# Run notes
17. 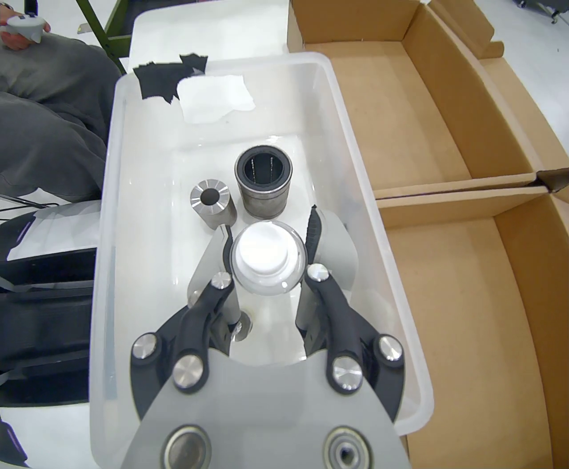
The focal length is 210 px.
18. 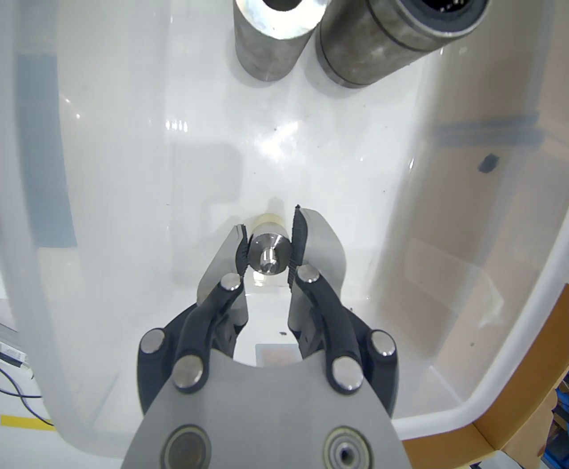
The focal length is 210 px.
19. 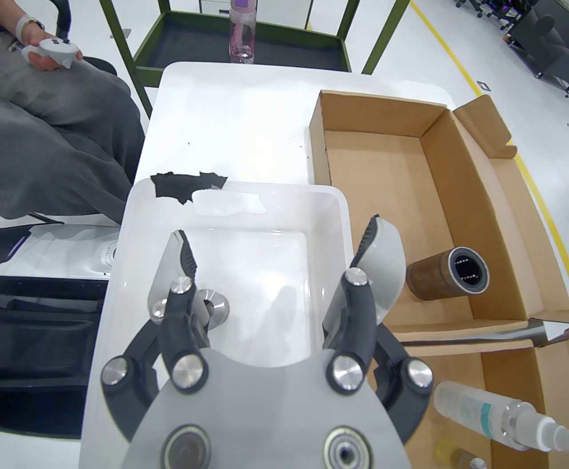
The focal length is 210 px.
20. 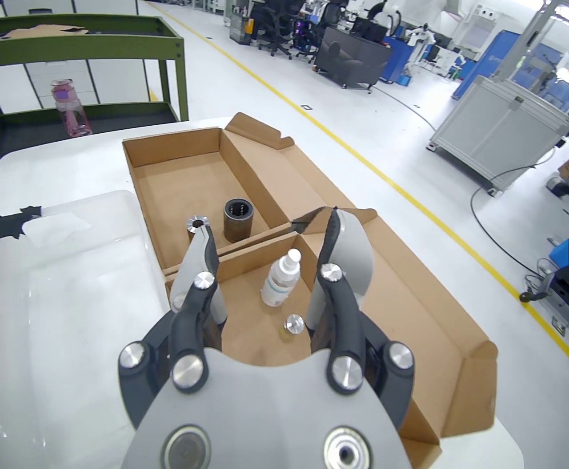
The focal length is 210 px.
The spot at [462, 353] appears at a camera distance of 36 centimetres.
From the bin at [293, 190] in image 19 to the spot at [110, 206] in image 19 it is 48 centimetres.
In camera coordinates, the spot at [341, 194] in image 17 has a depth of 19 centimetres.
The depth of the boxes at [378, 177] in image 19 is 33 centimetres.
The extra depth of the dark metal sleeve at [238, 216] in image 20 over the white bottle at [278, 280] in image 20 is 8 centimetres.
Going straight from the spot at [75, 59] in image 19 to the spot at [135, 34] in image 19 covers 148 centimetres.
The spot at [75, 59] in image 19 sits 39 centimetres from the camera.
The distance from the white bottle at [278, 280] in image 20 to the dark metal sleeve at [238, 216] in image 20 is 13 centimetres.
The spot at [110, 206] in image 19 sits 47 centimetres from the camera.
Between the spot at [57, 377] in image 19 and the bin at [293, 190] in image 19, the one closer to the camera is the bin at [293, 190] in image 19.
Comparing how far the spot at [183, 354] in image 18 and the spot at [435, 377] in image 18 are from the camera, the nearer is the spot at [183, 354] in image 18.
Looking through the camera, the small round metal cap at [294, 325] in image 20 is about 29 centimetres away.
